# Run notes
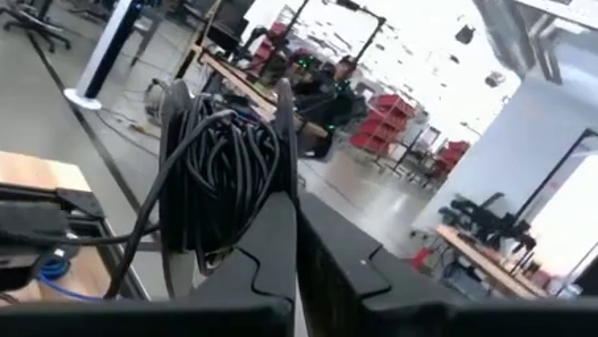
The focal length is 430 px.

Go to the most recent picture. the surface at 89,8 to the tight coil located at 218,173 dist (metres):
5.89
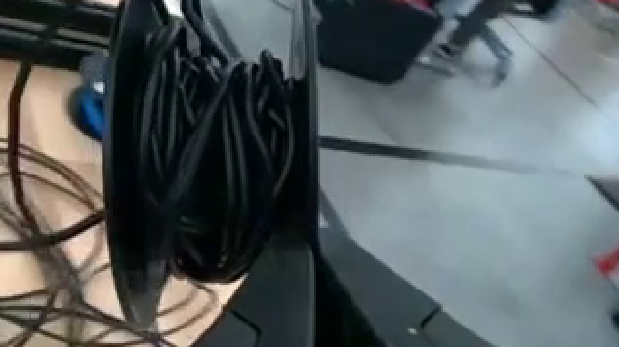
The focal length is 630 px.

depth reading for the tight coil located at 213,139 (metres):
0.12
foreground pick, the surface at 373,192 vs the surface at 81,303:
surface at 81,303
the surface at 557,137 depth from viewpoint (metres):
3.75
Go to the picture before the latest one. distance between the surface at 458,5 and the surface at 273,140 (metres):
5.53
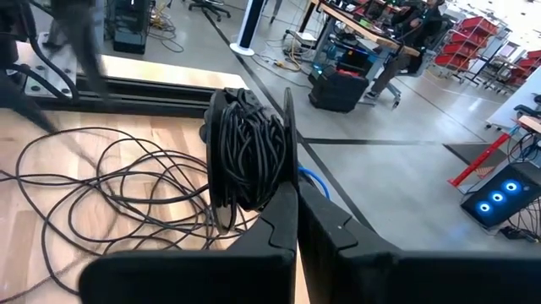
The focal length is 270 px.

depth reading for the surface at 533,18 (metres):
4.18
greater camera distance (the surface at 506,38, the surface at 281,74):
surface at 506,38
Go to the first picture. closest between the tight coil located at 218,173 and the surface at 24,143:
tight coil located at 218,173
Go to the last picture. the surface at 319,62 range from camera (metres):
3.45
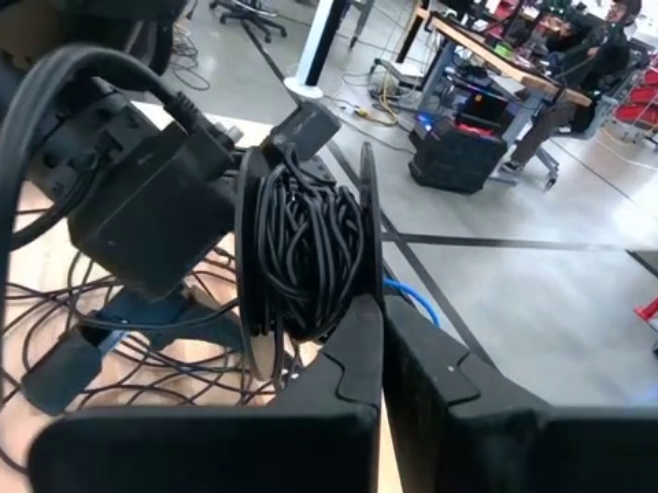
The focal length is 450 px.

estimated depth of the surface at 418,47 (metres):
3.95
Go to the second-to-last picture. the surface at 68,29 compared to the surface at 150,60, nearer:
surface at 68,29
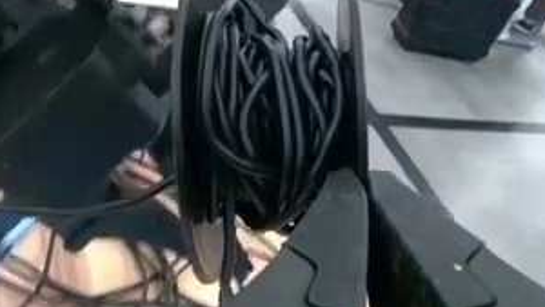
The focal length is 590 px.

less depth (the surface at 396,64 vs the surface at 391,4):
surface at 396,64
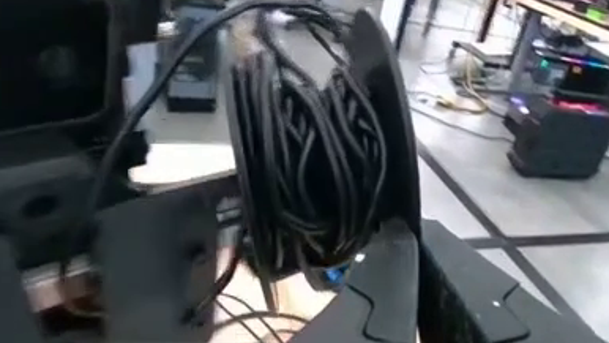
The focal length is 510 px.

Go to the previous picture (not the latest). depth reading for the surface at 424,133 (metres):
2.17
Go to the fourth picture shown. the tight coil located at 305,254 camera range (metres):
0.12
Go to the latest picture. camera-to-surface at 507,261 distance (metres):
1.89
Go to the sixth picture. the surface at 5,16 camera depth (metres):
0.11
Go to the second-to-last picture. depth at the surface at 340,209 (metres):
0.09
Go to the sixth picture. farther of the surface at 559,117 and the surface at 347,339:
surface at 559,117
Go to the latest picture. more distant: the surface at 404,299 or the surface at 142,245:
surface at 142,245
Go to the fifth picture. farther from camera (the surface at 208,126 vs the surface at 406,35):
surface at 406,35
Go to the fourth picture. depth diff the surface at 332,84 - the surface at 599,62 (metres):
0.62
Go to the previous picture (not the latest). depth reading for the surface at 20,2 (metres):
0.17
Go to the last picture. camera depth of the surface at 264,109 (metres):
0.12
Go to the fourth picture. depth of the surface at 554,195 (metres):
3.49
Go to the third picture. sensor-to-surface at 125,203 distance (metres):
0.29
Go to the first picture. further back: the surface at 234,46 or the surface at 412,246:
surface at 412,246
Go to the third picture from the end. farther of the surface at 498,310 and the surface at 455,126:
surface at 455,126
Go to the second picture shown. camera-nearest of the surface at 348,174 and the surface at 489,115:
surface at 348,174
